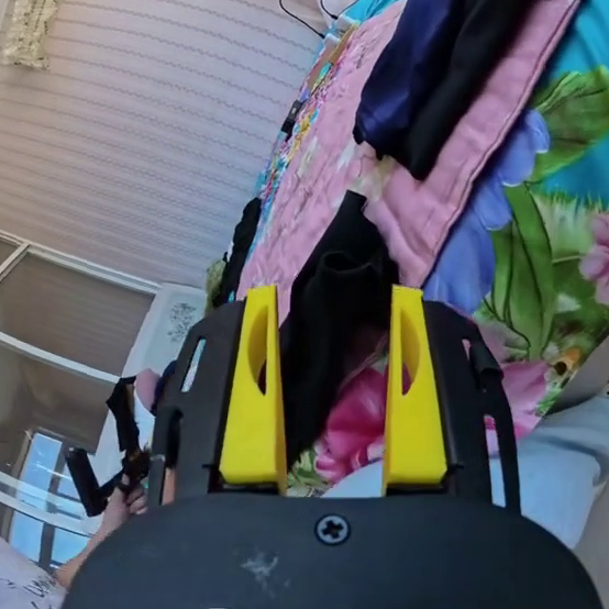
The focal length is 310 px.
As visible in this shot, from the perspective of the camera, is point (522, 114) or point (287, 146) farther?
point (287, 146)

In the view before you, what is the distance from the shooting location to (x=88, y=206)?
207.8cm

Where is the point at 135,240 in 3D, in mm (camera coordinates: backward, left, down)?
(-2344, 1418, -513)

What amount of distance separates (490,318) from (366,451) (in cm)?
17.7

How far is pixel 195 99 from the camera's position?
1699 mm

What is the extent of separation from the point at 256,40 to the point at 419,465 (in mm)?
2219

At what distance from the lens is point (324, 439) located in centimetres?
32.6

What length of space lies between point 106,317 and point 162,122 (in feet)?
6.00

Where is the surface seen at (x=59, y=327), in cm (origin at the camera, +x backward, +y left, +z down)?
(-263.4, 252.3, 26.1)

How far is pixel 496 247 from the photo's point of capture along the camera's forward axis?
174 mm

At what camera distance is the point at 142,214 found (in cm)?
221.2

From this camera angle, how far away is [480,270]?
0.19 m

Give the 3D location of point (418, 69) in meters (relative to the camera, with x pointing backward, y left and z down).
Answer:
(-0.200, -0.091, -0.196)

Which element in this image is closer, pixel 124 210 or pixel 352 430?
pixel 352 430

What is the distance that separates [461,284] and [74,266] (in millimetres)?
3003

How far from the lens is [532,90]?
0.434 ft

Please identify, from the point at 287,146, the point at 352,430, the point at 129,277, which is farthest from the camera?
the point at 129,277

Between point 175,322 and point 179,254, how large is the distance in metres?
0.57

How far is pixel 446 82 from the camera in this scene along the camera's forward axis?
0.18 m

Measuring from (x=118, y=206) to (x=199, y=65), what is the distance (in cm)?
122.2

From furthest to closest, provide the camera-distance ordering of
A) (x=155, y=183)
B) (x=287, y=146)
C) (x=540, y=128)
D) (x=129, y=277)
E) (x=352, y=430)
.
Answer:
(x=129, y=277), (x=155, y=183), (x=287, y=146), (x=352, y=430), (x=540, y=128)

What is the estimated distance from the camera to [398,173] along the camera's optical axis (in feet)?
0.85

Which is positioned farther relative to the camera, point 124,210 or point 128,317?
point 128,317
